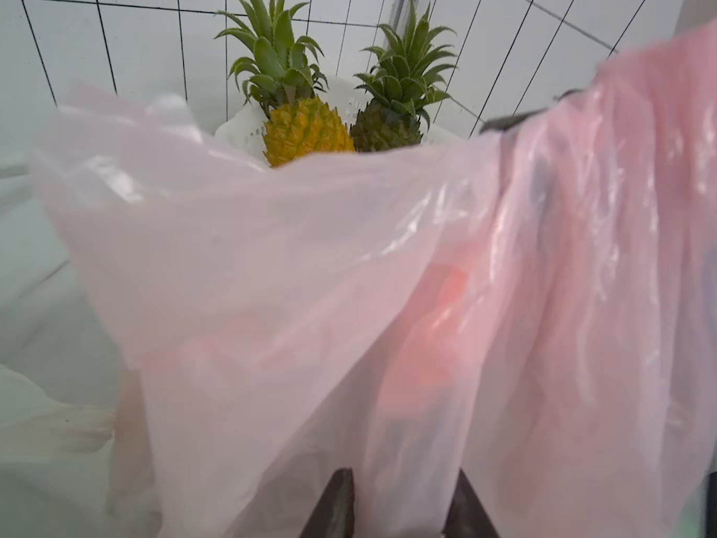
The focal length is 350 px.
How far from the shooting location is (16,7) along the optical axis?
13.77 inches

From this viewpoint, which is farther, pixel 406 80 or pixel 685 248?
pixel 406 80

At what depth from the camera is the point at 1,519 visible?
0.210m

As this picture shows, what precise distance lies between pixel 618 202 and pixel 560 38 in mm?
571

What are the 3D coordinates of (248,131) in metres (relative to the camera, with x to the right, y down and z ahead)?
(-0.107, -0.127, 0.362)

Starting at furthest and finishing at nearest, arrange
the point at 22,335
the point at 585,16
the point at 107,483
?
the point at 585,16, the point at 22,335, the point at 107,483

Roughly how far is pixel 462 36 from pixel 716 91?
63.4cm

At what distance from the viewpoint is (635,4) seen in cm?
42.8

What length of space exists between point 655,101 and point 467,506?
86 millimetres

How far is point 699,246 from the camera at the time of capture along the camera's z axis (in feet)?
0.221

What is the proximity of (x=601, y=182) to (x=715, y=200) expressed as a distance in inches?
0.87

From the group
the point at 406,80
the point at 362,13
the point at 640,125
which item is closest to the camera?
the point at 640,125

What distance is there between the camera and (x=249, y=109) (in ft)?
1.202

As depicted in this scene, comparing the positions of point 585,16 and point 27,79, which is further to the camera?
point 585,16

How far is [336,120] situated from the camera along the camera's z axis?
0.367 m

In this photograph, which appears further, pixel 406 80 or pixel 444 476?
pixel 406 80

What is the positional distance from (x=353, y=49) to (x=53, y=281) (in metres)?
0.549

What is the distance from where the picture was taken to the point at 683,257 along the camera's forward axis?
0.069 meters

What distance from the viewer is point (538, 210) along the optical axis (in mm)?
71

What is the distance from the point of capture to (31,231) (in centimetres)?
33.3

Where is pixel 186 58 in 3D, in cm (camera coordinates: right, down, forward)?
(-21.3, -24.7, 46.7)

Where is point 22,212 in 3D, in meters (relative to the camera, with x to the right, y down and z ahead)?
(-0.303, -0.047, 0.343)
